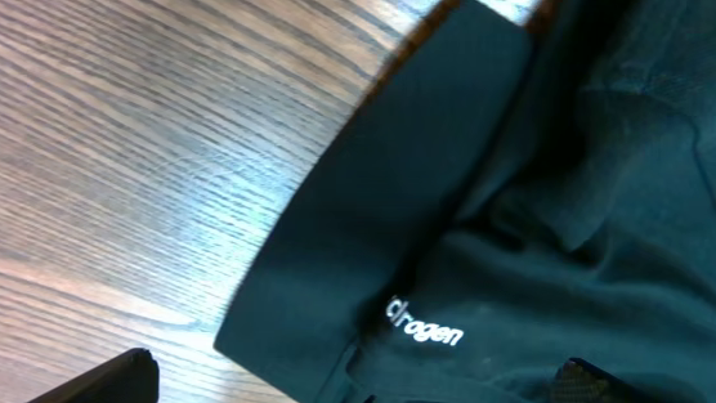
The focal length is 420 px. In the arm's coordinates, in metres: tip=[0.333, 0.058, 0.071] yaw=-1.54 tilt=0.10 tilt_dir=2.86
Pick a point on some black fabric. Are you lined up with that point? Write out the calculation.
Black fabric: at (532, 197)
Spot straight below the gripper: (362, 203)
Error right in the image ≈ 0.059 m
Error up in the image ≈ 0.010 m
Image right, in the arm's axes = (cos(yaw), sin(yaw)) = (cos(-1.54), sin(-1.54)) = (0.031, -1.000)
Image up, in the arm's axes = (-sin(yaw), cos(yaw)) = (1.000, 0.031)
Move = error right × image right + error up × image up = 0.059 × (0.031, -1.000) + 0.010 × (1.000, 0.031) = (0.012, -0.059) m
New position = tip + move = (0.333, 0.058) + (0.012, -0.059) = (0.345, -0.001) m
Length of the move = √(0.012² + (-0.059)²) = 0.060 m
Lined up (within 0.02 m)? 0.060 ≥ 0.02, so no
